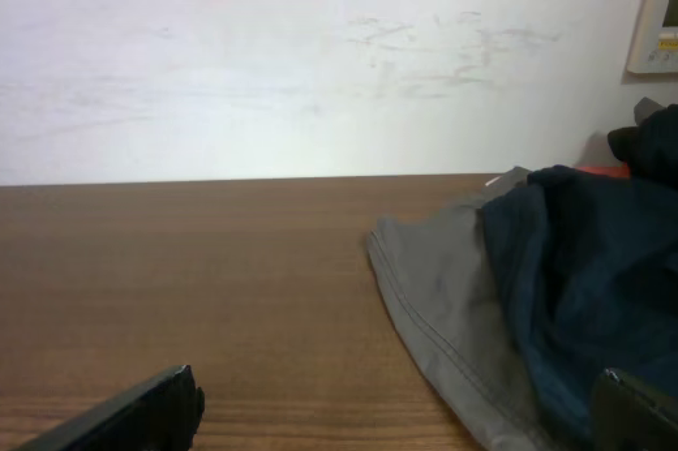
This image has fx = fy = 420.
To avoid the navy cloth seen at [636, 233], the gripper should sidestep left.
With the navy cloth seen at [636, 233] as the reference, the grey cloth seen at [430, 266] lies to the left in the picture.
